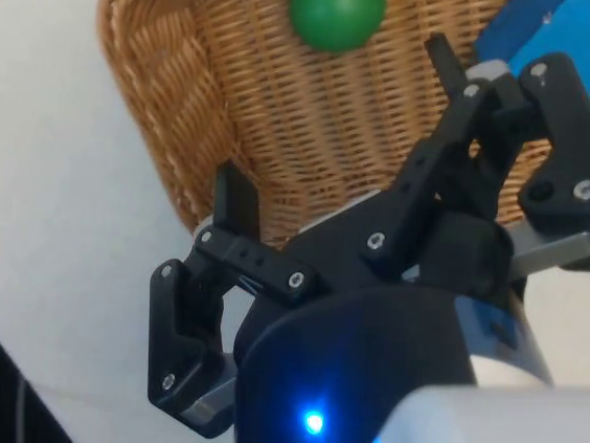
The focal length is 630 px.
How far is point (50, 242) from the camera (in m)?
0.457
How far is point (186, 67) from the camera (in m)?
0.330
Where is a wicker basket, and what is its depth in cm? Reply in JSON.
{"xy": [171, 107], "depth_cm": 32.1}
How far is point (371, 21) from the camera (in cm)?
29.4
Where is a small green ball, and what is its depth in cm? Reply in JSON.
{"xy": [337, 0], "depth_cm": 28.5}
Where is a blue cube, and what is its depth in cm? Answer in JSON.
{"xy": [532, 5], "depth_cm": 27.8}
